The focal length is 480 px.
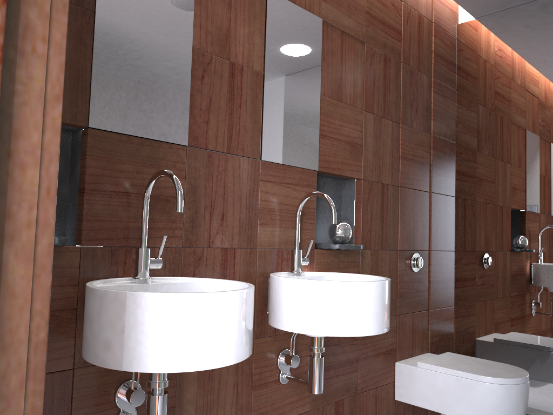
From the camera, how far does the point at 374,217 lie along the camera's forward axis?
223cm

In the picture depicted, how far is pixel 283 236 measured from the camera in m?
1.80

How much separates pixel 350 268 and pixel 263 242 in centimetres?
54

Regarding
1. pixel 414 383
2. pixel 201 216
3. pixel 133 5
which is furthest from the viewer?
pixel 414 383

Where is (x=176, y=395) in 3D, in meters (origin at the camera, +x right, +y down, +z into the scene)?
(-0.30, 0.57, 1.46)

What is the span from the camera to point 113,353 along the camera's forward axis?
1021mm

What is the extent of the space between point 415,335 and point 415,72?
4.52 feet

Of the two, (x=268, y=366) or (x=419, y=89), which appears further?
(x=419, y=89)

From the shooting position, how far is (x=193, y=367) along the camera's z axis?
40.3 inches

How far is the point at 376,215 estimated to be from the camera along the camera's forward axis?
2245 millimetres

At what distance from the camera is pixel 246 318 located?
1.14 metres

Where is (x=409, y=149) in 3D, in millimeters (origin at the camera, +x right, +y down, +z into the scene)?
(686, -296, 2467)

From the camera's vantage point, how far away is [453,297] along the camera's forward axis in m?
2.77

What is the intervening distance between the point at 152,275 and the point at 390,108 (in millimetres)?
1493

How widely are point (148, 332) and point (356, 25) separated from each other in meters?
1.71

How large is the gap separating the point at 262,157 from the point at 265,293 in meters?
0.49

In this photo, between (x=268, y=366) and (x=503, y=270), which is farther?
(x=503, y=270)

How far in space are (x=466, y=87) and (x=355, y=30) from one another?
1.01m

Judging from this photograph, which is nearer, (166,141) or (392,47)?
(166,141)

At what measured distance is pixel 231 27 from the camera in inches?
64.9

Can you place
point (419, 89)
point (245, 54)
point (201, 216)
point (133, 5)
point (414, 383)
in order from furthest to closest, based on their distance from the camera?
point (419, 89) → point (414, 383) → point (245, 54) → point (201, 216) → point (133, 5)

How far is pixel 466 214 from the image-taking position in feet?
9.08

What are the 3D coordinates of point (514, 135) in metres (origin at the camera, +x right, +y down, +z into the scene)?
(1.30, -0.39, 2.61)
